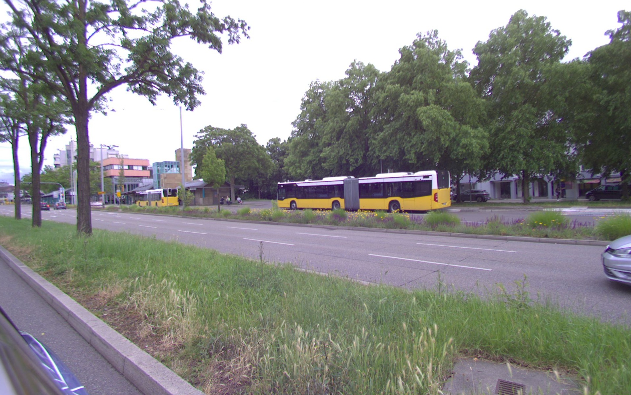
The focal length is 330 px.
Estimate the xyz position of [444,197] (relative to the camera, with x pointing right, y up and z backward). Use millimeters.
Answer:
(9692, -55, -23659)

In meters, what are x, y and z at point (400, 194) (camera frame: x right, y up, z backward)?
(7.01, 0.17, -25.69)

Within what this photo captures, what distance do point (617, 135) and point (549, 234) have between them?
20.4 m

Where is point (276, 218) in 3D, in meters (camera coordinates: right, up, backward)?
(-2.23, -1.38, -21.46)

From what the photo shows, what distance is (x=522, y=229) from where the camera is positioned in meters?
12.2

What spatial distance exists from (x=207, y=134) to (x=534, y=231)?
46970mm

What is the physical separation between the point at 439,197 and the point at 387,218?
9251mm

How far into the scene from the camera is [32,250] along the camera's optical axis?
9.01 meters

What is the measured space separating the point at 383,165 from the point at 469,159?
979 cm

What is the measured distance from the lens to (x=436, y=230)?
14.1 meters

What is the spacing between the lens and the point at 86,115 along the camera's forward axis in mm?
11208

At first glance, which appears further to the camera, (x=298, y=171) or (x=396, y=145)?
(x=298, y=171)

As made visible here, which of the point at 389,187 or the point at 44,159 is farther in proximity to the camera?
the point at 389,187

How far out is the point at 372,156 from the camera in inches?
1240

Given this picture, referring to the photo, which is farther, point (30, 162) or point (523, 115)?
point (523, 115)

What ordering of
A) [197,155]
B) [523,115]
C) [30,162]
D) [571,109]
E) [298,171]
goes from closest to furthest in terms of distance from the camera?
[30,162] → [523,115] → [571,109] → [298,171] → [197,155]

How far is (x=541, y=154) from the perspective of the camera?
25079 mm

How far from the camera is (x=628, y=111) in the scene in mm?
22805

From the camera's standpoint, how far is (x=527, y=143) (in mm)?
26549

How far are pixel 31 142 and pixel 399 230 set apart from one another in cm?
1926

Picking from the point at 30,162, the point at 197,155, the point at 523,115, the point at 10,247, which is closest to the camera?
the point at 10,247

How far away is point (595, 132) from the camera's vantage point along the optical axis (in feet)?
84.2

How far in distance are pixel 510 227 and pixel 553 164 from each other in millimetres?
15098
